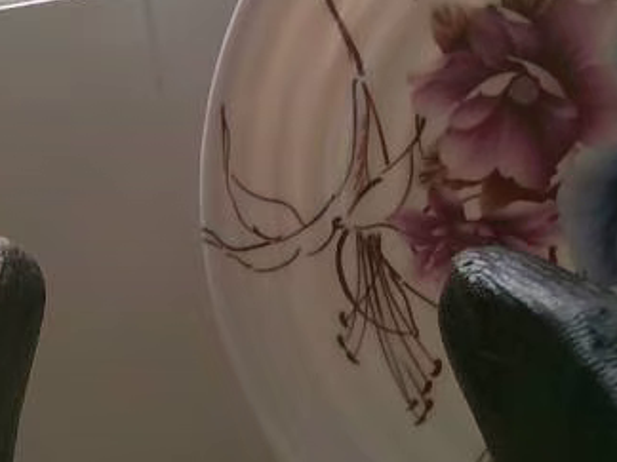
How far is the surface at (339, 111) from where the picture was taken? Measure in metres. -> The surface at (339, 111) sits 0.203 m from the camera.
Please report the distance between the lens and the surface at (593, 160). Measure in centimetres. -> From the lens, the surface at (593, 160) is about 19.4 cm away.
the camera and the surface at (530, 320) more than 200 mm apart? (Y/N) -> N
